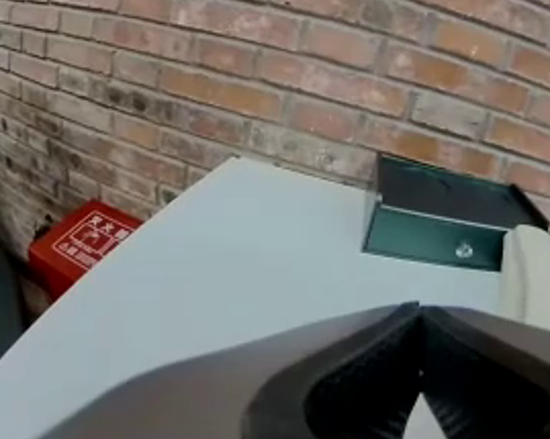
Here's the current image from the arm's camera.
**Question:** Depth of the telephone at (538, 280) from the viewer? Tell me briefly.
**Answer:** That's 8.4 in.

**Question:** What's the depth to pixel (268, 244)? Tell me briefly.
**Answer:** The depth is 15.1 in.

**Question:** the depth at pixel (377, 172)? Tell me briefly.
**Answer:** It's roughly 15.2 in from the lens.

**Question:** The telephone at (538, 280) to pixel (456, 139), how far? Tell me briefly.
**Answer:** roughly 10.5 in

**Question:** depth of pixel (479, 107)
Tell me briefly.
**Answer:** That's 14.2 in.

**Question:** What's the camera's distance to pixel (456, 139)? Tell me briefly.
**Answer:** Depth: 15.8 in.

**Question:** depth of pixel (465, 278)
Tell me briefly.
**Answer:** It's 12.9 in away.

